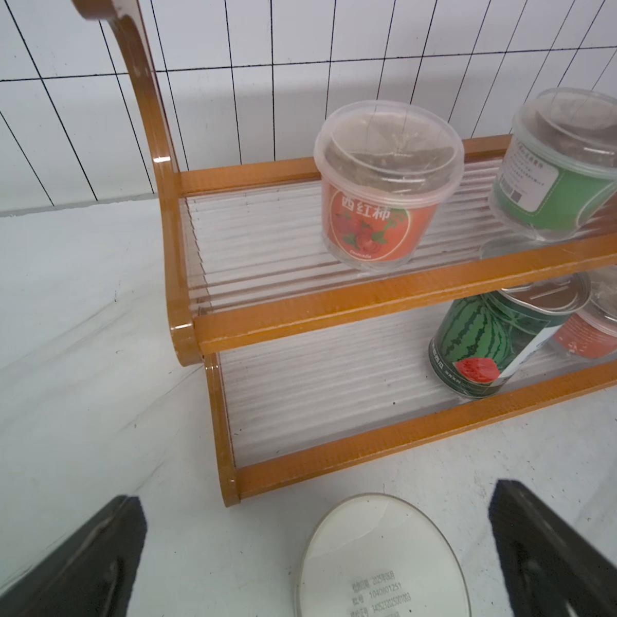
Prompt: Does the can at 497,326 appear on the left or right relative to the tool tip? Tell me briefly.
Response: To line up with the can at 497,326, the gripper must shift right.

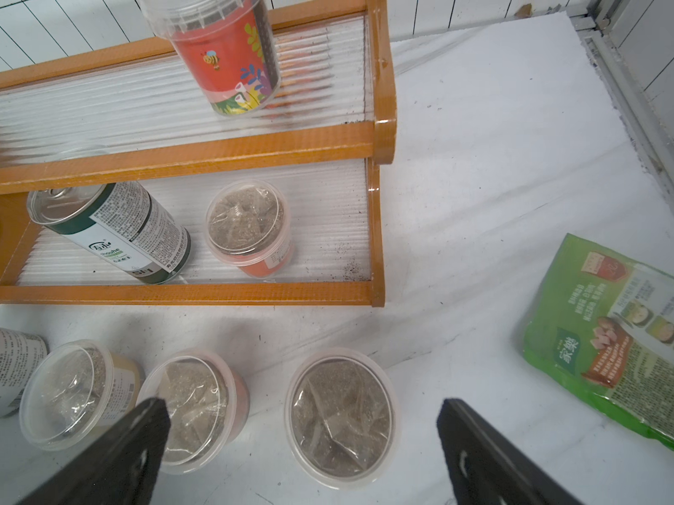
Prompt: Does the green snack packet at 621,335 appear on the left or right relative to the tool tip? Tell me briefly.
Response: To line up with the green snack packet at 621,335, the gripper must shift right.

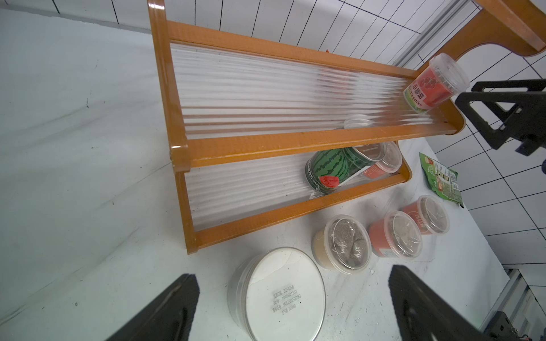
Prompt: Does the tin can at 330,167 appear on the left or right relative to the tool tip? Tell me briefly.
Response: To line up with the tin can at 330,167, the gripper must shift right.

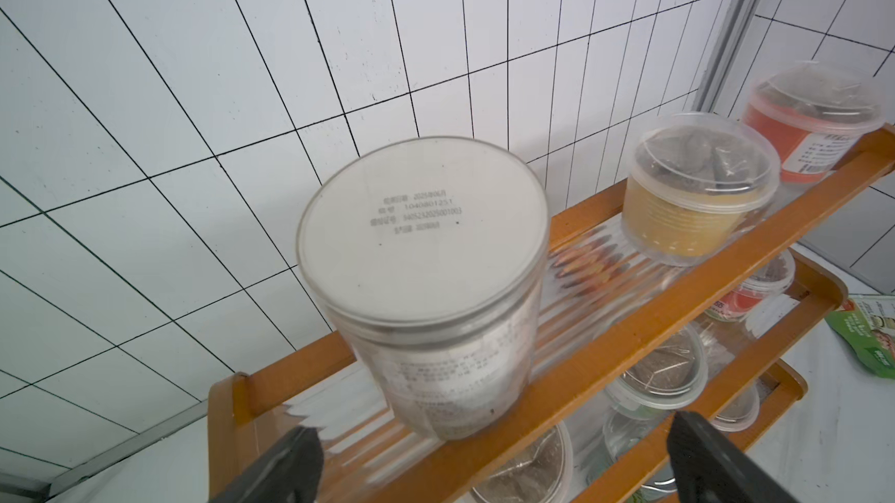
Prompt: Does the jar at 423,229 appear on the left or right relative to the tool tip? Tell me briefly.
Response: To line up with the jar at 423,229, the gripper must shift left.

